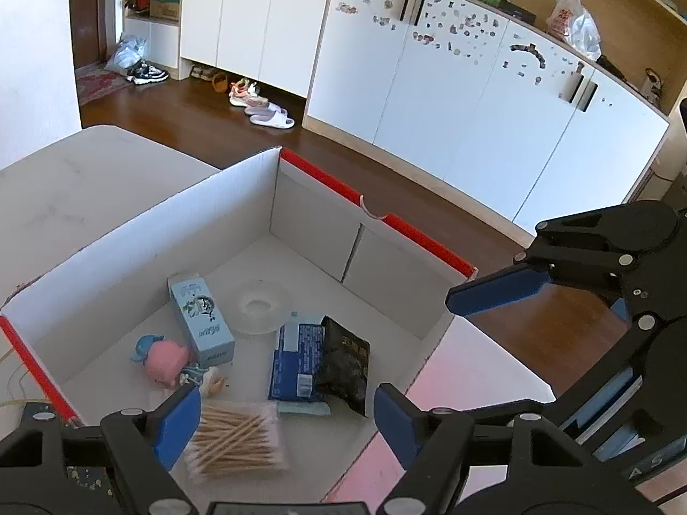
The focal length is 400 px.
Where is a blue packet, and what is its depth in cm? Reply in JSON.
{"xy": [294, 361], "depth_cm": 31.4}
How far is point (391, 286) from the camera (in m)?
0.35
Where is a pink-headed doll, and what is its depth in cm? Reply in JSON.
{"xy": [166, 358], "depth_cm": 28.3}
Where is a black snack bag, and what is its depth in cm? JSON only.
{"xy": [342, 366], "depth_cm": 29.7}
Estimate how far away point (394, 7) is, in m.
1.15
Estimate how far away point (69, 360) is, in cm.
27.0
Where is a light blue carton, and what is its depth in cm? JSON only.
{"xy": [201, 319], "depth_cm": 30.1}
